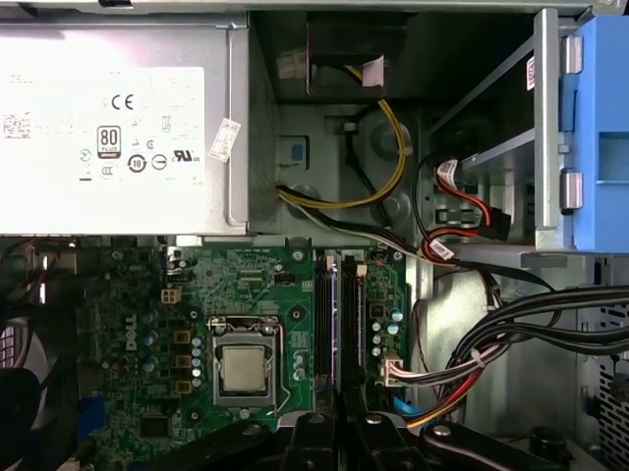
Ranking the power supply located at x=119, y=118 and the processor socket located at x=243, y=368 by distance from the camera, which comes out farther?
the processor socket
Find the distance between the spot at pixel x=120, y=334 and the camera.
28.5 cm
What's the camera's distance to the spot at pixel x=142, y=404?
28.5 cm
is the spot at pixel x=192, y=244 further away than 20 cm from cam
yes
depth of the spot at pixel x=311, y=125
29.4 cm
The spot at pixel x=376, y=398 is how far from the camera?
26.9 cm
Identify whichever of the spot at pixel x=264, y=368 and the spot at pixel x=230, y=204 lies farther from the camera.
the spot at pixel x=264, y=368
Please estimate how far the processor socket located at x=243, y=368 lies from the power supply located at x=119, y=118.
19.5 cm
